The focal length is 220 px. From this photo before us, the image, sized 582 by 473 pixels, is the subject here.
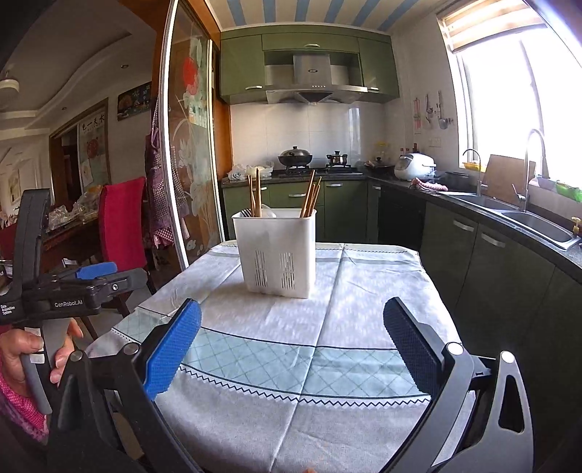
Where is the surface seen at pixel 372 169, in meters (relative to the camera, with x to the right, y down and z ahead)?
(0.792, -0.678, 1.959)

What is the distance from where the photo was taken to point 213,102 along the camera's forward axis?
1649 mm

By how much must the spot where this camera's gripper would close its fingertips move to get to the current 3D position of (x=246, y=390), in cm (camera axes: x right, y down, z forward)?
(-5.5, 15.4, 10.6)

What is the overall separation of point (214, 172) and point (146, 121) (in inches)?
59.61

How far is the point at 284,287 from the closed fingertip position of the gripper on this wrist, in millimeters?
296

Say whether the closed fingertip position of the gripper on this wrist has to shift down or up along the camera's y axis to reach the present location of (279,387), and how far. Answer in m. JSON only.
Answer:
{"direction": "down", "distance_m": 0.149}

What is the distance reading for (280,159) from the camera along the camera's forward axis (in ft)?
6.675

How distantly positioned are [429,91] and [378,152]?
3.276 ft

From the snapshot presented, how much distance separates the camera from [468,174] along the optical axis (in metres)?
1.163

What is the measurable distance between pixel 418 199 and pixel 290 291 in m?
1.053

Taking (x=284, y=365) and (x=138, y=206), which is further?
(x=138, y=206)

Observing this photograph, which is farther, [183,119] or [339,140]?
[339,140]

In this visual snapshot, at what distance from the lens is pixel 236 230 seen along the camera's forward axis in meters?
0.402

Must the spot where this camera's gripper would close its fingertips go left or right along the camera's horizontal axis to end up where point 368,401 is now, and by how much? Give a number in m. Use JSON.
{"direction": "right", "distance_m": 0.094}

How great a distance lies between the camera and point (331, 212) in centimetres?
198.3

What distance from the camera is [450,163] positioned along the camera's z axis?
4.471 feet

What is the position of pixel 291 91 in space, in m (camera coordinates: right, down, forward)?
(0.019, -1.347, 1.705)

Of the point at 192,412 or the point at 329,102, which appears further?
the point at 329,102

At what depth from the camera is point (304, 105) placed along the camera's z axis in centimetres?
212.8

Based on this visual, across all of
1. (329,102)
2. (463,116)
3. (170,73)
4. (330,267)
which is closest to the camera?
(330,267)

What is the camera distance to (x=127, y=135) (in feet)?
6.920

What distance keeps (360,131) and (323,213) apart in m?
1.129

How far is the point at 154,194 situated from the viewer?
1179 mm

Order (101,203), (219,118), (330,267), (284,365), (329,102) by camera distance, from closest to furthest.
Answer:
(284,365) < (330,267) < (101,203) < (219,118) < (329,102)

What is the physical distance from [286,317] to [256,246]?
136mm

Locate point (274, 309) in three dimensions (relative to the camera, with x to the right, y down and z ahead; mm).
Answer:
(-27, 125, 396)

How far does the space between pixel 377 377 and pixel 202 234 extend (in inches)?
55.75
